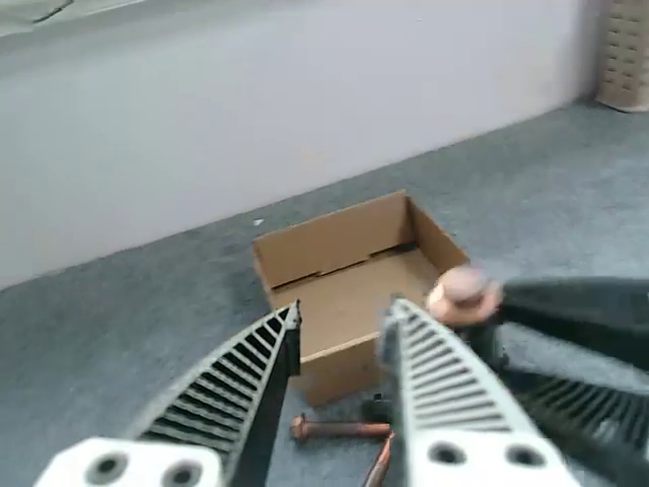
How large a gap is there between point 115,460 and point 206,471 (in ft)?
0.053

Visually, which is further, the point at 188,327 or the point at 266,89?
the point at 266,89

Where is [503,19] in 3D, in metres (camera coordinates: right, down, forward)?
(0.208, -0.258, 0.530)

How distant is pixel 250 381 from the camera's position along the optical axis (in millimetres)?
99

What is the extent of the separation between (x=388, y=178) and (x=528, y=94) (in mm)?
225

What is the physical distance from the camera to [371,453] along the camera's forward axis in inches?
11.62

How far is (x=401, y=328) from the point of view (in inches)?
4.28

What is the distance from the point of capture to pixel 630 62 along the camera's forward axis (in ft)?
1.892

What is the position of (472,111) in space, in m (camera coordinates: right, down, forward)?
(0.189, -0.168, 0.584)

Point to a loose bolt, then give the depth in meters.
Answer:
(340, 429), 0.302 meters

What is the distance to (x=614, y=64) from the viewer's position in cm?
59.8

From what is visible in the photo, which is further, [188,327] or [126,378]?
[188,327]

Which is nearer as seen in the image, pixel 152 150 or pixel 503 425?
pixel 503 425

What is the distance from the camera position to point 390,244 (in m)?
0.438

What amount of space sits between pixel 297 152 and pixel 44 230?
28.5 centimetres

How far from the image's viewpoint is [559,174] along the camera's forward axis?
50.4cm

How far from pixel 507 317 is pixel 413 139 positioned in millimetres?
460

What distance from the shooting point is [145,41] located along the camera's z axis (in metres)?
0.420
